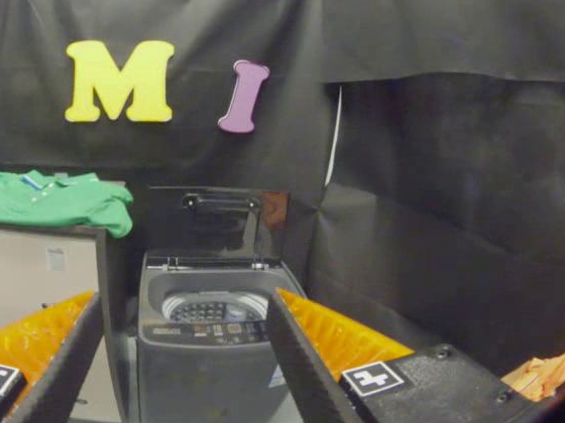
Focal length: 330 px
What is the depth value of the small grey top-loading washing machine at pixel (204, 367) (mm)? That's 581 millimeters.
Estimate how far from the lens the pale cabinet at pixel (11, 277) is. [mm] Maybe 412 millimeters.
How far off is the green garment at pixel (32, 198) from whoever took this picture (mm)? The depth is 463 millimeters.
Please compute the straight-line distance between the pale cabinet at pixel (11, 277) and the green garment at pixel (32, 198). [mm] approx 177 millimeters
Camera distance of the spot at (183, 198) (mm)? The camera is 756 millimeters from the spot at (183, 198).
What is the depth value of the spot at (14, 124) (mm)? Approximately 753 millimeters.
